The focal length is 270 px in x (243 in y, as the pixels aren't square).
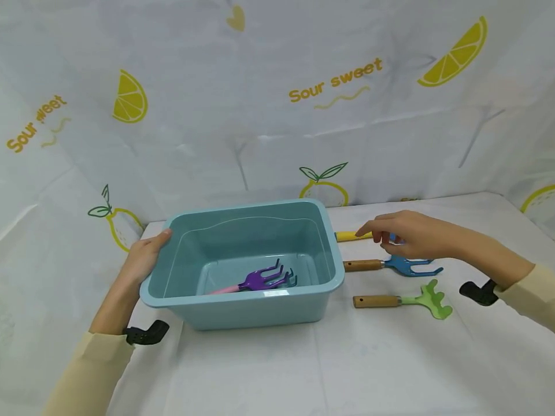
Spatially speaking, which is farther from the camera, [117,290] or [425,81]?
[425,81]

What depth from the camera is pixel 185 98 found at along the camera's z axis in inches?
20.27

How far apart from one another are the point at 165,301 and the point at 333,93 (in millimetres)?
495

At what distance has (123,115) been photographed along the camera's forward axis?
548 millimetres

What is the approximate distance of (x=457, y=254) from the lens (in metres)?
0.374

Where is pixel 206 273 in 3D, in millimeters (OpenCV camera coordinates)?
(-164, 168, 617)

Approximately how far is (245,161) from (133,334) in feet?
1.413

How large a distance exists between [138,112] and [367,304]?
0.618 m

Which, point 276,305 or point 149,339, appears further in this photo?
point 276,305

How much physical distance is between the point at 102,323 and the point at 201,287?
0.234 meters

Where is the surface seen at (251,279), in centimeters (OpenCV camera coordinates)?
(-5.8, 17.4, 59.0)

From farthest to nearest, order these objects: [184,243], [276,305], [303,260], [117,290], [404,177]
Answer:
[404,177]
[303,260]
[184,243]
[276,305]
[117,290]

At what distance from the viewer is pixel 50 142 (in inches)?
20.59

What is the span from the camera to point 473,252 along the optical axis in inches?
14.18

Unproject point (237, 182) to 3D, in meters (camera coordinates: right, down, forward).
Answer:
(-0.102, -0.073, 0.688)

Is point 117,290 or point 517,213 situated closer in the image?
point 117,290

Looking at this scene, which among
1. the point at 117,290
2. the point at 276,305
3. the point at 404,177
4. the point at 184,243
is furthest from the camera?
the point at 404,177

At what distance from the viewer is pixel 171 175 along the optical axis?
674 millimetres

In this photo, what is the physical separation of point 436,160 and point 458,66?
0.226 meters

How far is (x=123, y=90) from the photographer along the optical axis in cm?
50.5

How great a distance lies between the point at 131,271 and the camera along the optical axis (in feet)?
1.390

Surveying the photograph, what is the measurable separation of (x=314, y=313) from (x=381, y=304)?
0.418 feet

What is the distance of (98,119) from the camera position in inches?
21.86
